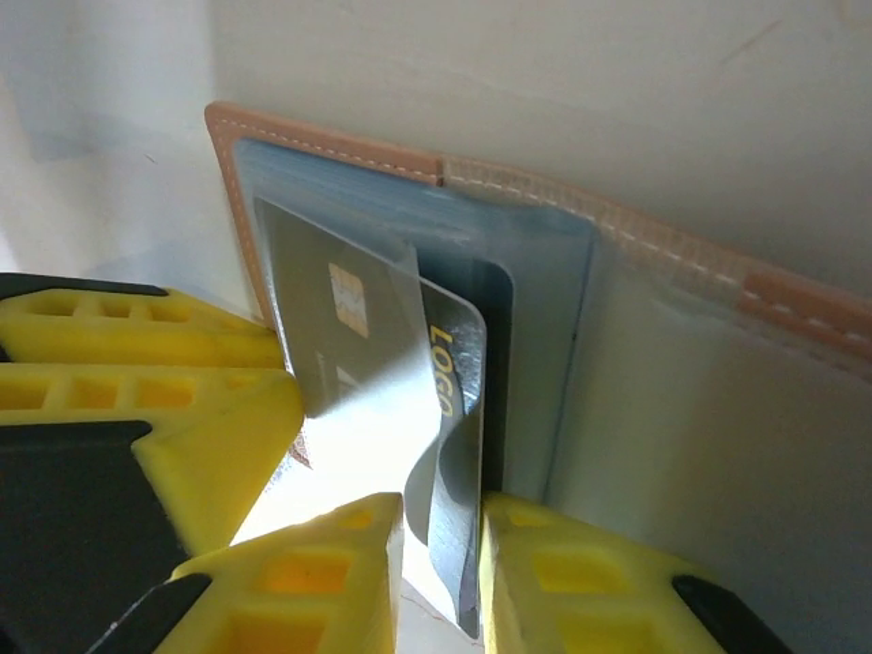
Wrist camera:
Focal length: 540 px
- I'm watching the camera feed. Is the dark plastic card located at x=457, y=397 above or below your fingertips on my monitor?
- above
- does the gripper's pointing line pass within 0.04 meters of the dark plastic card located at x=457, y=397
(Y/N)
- Y
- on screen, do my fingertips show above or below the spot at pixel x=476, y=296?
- below
